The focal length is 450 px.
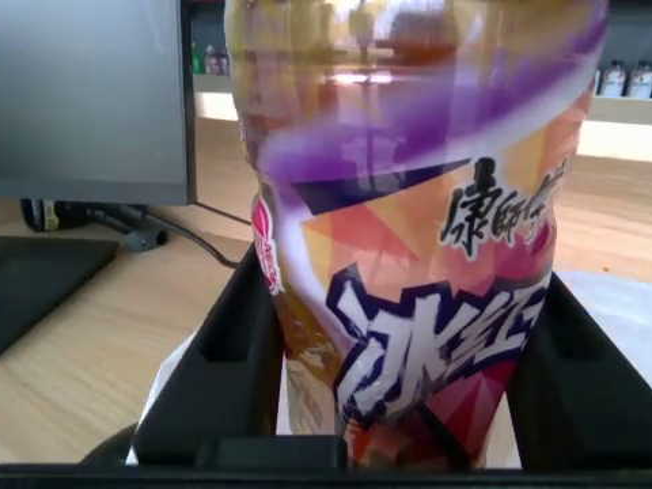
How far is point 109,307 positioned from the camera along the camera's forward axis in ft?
1.259

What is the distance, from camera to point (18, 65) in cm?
31.9

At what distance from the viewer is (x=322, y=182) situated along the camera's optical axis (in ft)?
0.204

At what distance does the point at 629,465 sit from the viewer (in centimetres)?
6.1

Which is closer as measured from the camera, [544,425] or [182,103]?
[544,425]

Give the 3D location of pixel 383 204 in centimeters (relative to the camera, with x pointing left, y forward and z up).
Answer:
(-0.8, 6.1, 0.6)

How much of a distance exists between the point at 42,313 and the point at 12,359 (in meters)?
0.045

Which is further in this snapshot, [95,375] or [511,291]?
[95,375]

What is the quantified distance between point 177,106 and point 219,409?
0.911 feet

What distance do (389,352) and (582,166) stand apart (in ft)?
1.040

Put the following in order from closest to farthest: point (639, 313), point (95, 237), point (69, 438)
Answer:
1. point (639, 313)
2. point (69, 438)
3. point (95, 237)

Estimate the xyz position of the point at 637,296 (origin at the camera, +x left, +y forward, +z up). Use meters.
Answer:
(-0.109, 0.148, -0.018)

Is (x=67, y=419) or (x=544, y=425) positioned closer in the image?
(x=544, y=425)

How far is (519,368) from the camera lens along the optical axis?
87 millimetres

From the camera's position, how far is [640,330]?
150 mm

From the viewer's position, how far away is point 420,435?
0.085 metres

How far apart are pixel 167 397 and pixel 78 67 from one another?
1.031ft

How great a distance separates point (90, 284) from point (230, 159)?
0.171 metres

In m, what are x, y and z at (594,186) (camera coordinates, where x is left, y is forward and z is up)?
(-0.203, 0.321, 0.044)

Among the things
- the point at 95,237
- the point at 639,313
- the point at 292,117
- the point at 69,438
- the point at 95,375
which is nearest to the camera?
the point at 292,117

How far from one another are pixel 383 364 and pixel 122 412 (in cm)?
26.4

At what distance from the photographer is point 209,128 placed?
40.1cm

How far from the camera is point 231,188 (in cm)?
43.7
